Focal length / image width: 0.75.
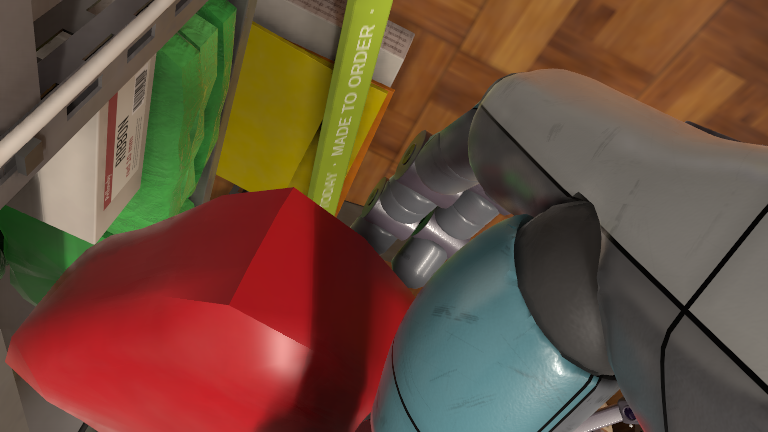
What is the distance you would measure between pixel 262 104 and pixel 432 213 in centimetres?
82.6

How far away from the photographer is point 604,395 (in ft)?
0.322

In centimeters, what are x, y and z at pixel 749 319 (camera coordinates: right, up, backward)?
(4.3, -1.2, -6.8)

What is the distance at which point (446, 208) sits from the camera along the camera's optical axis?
214 mm

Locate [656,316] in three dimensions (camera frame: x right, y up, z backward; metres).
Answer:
(0.036, -0.013, -0.077)

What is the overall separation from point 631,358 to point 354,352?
11.4 centimetres

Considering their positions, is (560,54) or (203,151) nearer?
(203,151)

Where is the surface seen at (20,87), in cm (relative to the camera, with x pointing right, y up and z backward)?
(-14.0, 4.9, -22.4)

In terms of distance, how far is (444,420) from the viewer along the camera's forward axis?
0.104 meters

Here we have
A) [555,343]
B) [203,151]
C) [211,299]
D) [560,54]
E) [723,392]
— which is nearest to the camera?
[723,392]

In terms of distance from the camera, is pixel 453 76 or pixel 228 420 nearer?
pixel 228 420

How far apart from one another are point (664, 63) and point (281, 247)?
888 mm

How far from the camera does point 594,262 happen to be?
90mm

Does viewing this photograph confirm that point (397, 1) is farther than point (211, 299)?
Yes

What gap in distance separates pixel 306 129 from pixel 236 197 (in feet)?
2.769

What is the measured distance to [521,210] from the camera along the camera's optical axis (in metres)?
0.128

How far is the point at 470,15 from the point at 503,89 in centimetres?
83.2

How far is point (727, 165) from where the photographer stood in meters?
0.081

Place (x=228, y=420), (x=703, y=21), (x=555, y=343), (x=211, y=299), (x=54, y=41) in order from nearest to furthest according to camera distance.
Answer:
1. (x=555, y=343)
2. (x=211, y=299)
3. (x=228, y=420)
4. (x=54, y=41)
5. (x=703, y=21)

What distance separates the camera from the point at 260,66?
0.955 meters

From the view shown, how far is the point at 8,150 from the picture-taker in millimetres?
194

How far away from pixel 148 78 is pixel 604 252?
483 millimetres

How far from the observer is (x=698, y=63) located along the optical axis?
2.899ft
